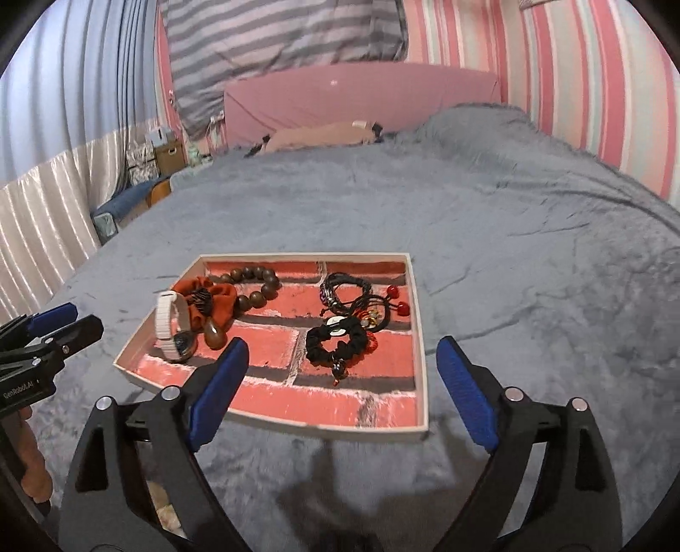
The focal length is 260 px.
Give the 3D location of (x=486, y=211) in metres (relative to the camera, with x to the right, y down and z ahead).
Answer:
(0.324, -0.131, 0.508)

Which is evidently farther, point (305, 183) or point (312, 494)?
point (305, 183)

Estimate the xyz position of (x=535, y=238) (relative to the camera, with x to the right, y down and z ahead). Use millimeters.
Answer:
(348, -56, 373)

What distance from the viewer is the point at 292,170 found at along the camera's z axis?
913 mm

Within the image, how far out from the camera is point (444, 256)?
39.2 centimetres

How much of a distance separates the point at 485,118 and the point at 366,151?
0.74 metres

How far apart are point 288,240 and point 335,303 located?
206mm

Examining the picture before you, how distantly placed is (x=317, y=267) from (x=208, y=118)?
6.383 ft

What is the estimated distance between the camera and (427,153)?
104.4 centimetres

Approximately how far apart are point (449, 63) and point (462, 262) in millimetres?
1840

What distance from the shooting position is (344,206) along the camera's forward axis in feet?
1.92

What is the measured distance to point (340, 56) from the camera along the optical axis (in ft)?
4.44

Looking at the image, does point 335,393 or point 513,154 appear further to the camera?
point 513,154

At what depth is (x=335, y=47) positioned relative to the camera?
1305 millimetres

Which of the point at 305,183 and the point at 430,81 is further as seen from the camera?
the point at 430,81

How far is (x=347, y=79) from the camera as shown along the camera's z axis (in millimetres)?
1408

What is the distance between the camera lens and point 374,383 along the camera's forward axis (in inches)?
9.02

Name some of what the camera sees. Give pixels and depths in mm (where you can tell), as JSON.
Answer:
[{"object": "brown bead bracelet", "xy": [255, 275]}, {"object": "white-strap watch", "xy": [167, 323], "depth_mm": 240}, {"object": "black scrunchie", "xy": [336, 344]}, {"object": "orange scrunchie", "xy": [221, 297], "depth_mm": 297}, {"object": "shallow white tray", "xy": [419, 340], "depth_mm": 231}]
